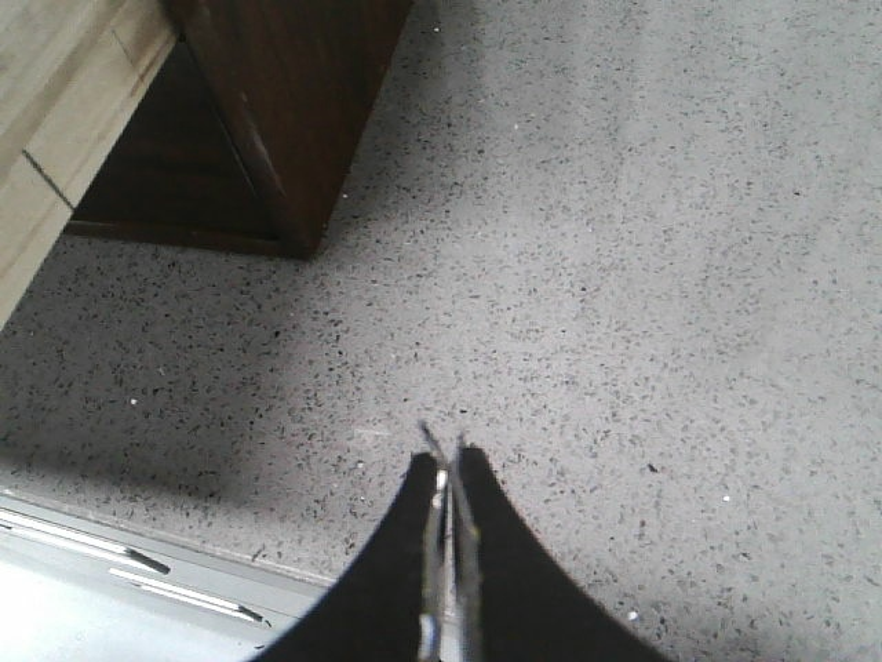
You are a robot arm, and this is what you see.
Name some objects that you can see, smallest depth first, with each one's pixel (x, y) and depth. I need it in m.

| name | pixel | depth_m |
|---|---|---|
| light wooden board | [73, 73] | 0.182 |
| dark brown wooden furniture | [245, 138] | 0.254 |

